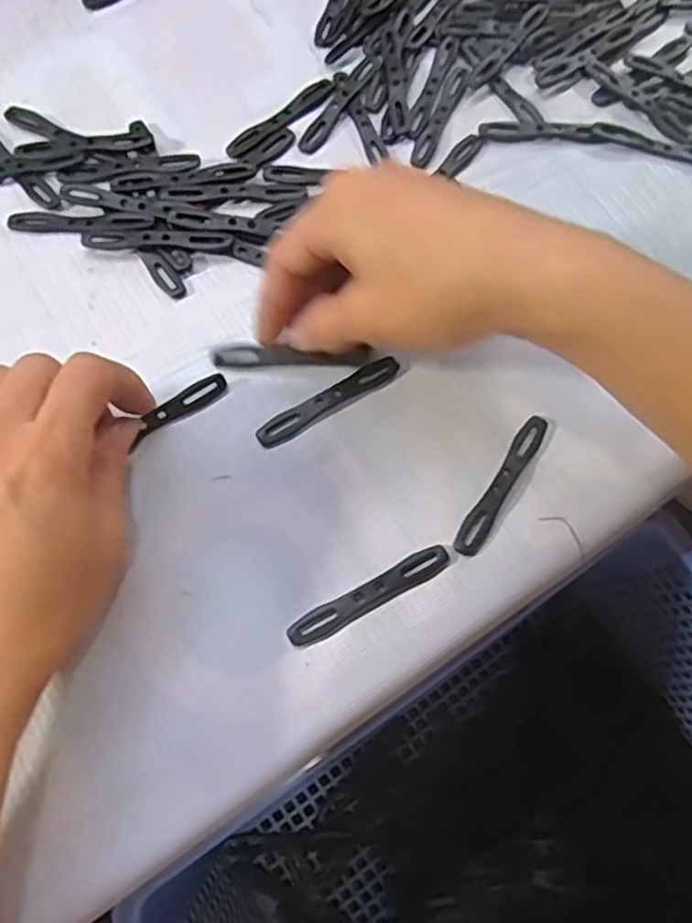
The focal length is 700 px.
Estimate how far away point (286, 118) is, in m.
0.351
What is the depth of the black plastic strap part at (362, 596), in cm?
27.2
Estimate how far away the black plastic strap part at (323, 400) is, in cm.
30.0
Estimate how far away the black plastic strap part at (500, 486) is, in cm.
28.9
